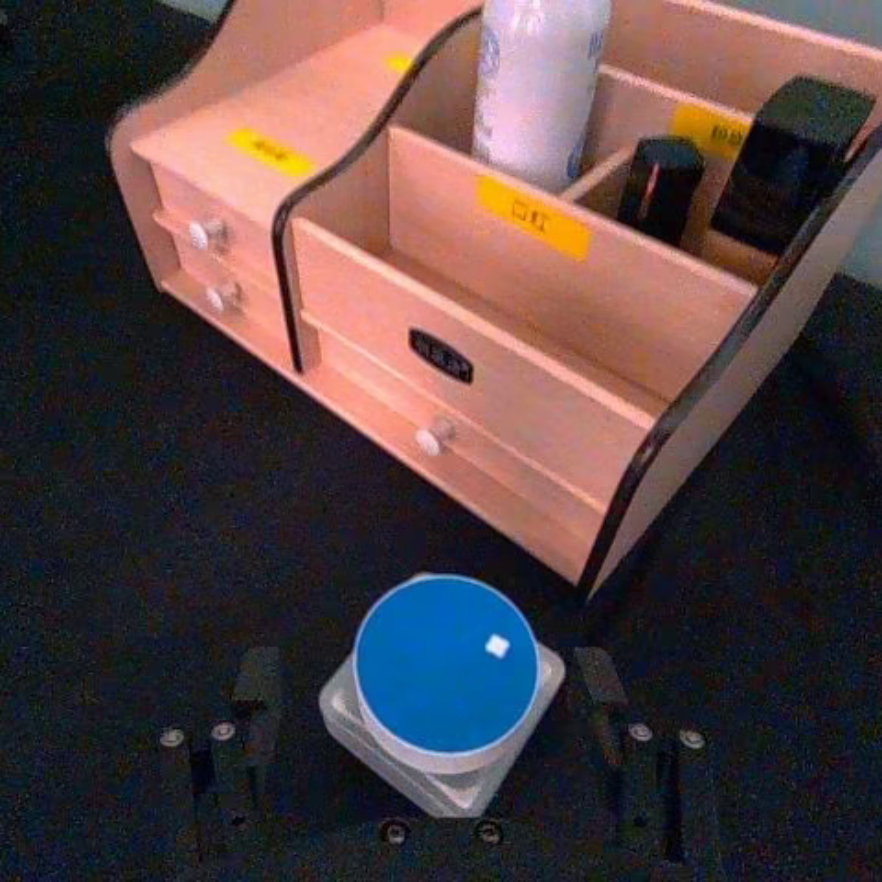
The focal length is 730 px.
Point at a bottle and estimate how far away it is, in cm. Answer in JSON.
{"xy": [541, 46], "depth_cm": 24.4}
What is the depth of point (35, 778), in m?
0.242
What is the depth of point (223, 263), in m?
0.347
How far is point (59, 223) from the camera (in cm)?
43.7
